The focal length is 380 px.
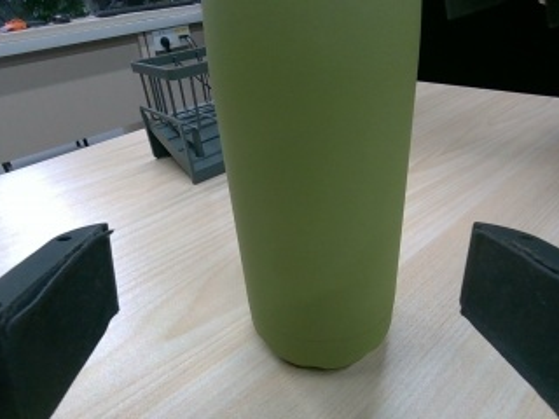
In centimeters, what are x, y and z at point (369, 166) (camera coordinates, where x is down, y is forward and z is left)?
(-1.4, 12.3, -2.8)

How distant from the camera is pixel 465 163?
346mm

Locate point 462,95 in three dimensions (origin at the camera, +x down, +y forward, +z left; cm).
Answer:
(-15.3, 51.9, -24.3)

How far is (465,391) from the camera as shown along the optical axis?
0.162m

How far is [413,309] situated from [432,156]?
203 mm

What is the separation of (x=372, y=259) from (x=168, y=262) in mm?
156

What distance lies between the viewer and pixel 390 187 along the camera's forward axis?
132mm

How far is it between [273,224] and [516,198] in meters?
0.235

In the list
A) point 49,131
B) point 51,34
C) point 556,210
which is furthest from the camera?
point 49,131

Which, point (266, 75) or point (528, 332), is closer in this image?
point (528, 332)

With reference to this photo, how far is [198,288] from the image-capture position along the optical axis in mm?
229

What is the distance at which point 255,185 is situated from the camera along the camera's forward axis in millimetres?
129

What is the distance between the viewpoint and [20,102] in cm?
132.9

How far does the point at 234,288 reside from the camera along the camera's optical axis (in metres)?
0.227

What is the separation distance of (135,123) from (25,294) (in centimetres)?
175.4

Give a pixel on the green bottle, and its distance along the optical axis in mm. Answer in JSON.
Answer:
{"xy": [313, 175], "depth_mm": 121}

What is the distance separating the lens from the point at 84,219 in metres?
0.313

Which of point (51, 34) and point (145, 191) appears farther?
point (51, 34)
